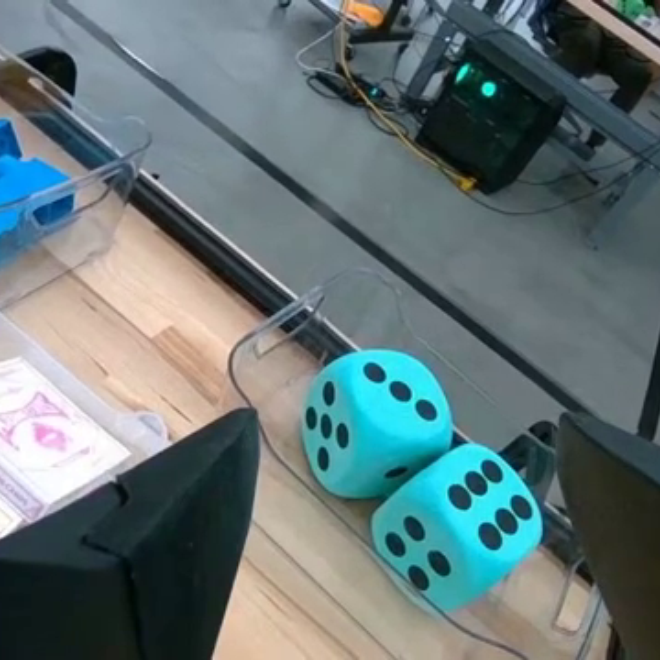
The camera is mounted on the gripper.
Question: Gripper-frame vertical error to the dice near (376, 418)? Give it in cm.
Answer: down: 13.2 cm

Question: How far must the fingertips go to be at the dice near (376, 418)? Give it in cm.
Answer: 27.8 cm

